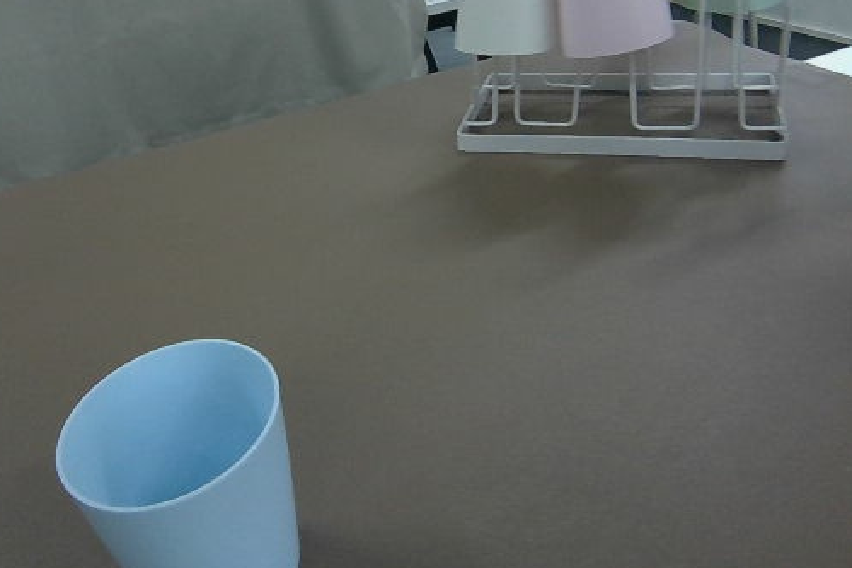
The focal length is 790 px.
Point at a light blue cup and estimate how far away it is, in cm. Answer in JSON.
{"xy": [172, 451], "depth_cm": 31.4}
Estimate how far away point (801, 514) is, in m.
0.275
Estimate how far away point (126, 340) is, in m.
0.429
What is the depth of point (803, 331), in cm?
36.6
